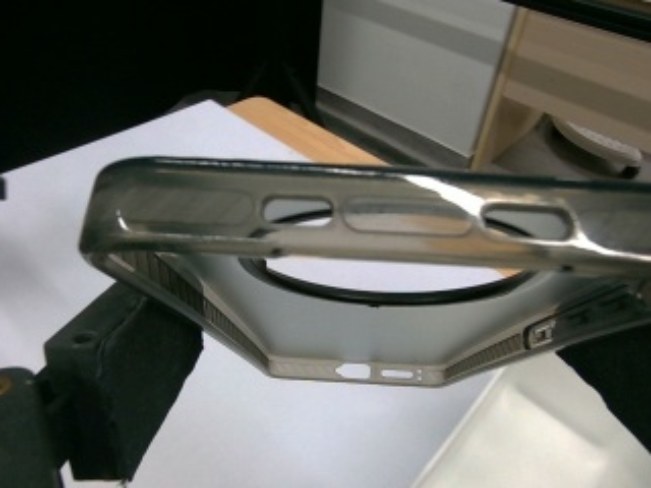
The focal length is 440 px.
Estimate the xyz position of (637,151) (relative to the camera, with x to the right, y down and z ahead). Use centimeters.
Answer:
(118.5, -35.1, 162.7)

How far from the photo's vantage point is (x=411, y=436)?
0.33 m

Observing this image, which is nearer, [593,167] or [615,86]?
[615,86]

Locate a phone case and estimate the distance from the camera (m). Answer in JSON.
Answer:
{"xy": [418, 275], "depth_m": 0.455}

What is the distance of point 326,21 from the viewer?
1.76 meters

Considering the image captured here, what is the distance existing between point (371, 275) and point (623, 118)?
1.19 meters

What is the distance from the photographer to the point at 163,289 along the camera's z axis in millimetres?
68

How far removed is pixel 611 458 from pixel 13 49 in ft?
4.03

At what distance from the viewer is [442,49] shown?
1501 millimetres

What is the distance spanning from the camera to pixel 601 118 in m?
1.28

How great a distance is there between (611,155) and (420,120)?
74.9 centimetres

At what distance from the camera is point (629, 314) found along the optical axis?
6.3 cm

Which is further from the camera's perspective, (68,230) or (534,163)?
(534,163)

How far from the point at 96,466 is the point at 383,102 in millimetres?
1846

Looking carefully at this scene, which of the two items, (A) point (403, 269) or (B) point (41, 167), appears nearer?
(A) point (403, 269)

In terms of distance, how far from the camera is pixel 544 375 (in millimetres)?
355

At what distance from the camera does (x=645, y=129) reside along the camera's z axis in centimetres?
120.8

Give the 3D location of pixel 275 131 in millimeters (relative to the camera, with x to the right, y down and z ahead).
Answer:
(-76, -173, 682)
